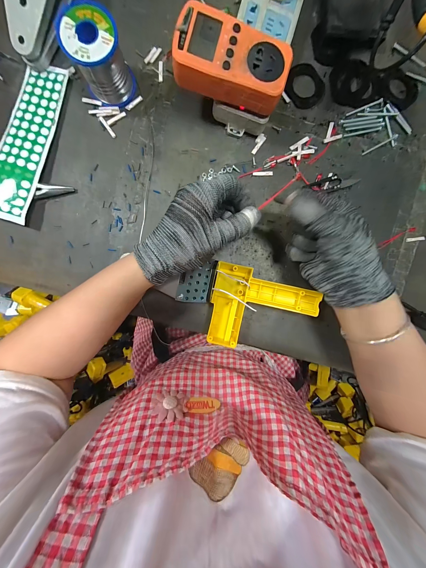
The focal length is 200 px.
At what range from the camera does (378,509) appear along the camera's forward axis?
176 millimetres

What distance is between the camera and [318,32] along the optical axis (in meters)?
0.285

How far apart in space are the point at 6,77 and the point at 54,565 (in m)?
0.517

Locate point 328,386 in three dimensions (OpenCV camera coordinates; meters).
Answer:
(0.512, 0.457, 0.891)

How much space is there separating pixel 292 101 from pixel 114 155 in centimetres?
27.2

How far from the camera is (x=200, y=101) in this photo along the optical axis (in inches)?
11.28

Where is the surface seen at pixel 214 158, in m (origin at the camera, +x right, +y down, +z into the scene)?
(0.002, -0.186, 0.296)

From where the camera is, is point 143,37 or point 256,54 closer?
point 256,54

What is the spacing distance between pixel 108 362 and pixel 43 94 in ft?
2.610

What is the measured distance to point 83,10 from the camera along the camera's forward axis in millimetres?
224

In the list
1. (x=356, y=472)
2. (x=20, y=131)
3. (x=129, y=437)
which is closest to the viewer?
(x=129, y=437)

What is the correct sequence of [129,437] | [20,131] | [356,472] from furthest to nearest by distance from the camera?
[20,131] → [356,472] → [129,437]

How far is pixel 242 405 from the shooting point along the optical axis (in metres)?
0.224

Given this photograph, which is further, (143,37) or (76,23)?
(143,37)

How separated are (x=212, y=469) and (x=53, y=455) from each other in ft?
0.455

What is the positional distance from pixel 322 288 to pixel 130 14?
18.32 inches

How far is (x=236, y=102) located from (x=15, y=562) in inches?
16.62

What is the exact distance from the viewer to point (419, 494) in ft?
0.586

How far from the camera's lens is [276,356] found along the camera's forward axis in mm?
397

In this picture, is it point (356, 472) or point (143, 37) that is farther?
point (143, 37)

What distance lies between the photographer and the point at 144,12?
0.287 m

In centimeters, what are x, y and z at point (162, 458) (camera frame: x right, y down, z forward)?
(-4.2, 14.5, 16.8)

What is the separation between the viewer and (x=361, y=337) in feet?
0.762
